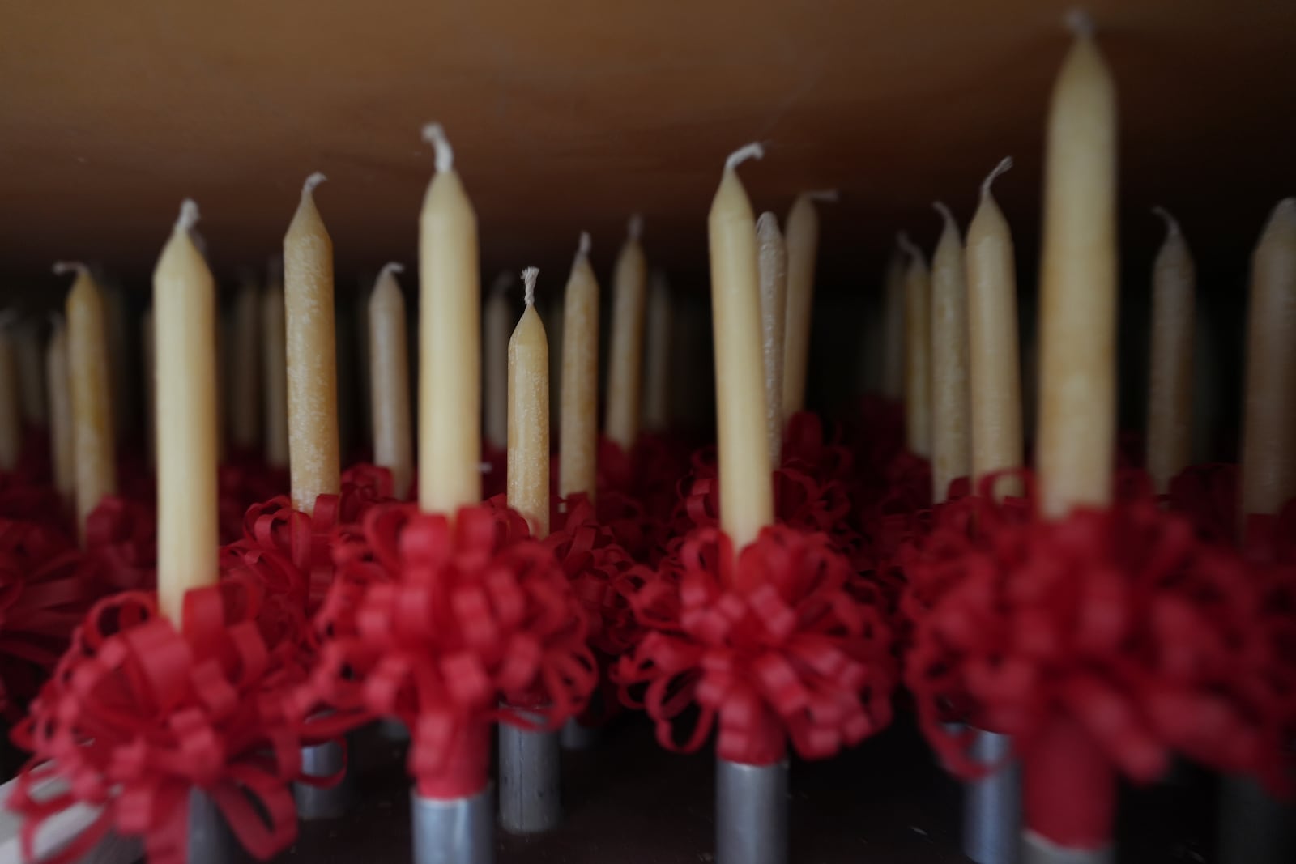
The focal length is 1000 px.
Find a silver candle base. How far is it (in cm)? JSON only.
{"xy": [528, 780], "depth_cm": 31.3}
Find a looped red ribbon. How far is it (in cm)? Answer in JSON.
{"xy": [451, 637], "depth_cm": 24.4}
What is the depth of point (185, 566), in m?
0.260
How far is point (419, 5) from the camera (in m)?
0.246
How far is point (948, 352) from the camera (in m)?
0.343
